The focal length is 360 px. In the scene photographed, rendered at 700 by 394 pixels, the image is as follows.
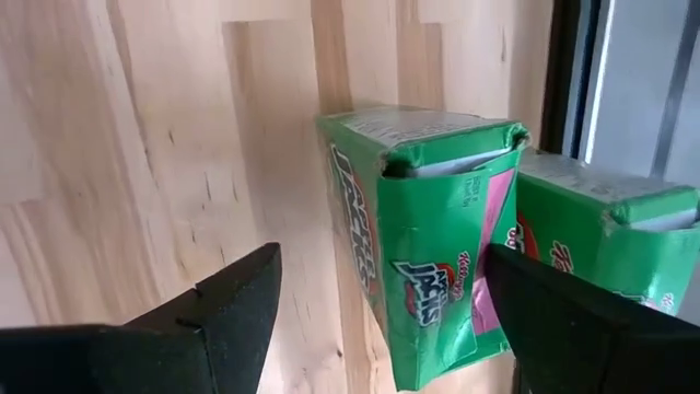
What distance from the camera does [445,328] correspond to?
0.342ft

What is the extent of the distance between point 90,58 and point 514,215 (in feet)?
0.621

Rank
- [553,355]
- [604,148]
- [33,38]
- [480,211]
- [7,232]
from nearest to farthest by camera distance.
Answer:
[553,355]
[480,211]
[33,38]
[7,232]
[604,148]

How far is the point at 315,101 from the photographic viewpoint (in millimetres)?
190

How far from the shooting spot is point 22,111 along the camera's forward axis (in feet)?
0.523

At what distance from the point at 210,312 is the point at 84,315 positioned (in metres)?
0.185

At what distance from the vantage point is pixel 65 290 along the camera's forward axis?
0.188m

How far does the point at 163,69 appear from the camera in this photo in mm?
168

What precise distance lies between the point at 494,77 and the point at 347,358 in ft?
0.683

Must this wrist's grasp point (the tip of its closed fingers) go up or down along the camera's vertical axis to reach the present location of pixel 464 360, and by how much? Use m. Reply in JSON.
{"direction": "down", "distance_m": 0.033}

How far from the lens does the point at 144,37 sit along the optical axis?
162 millimetres

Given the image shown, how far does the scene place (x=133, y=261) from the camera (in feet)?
0.631

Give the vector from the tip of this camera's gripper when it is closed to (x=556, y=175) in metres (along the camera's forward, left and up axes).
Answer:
(0.023, -0.064, 0.027)

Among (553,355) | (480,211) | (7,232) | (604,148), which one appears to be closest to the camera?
(553,355)

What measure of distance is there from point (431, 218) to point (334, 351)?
18.8 cm

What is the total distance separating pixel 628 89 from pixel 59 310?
1.226 feet

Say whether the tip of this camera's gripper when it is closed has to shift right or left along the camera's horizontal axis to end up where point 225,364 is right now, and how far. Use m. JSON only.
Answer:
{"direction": "left", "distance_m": 0.035}

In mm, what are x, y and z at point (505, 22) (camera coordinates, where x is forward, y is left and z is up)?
(202, -85, 100)

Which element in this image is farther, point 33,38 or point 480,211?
point 33,38

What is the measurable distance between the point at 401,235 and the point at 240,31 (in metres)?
0.138

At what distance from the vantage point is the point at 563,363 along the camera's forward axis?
0.071 m

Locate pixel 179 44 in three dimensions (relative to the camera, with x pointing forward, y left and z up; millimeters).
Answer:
(167, 83, 73)

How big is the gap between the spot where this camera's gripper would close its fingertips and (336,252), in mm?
116

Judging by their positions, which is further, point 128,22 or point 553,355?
point 128,22

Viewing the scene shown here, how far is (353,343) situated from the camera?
0.247 metres

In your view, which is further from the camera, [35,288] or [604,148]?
[604,148]

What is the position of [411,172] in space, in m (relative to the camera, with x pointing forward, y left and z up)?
(0.086, -0.013, 0.006)
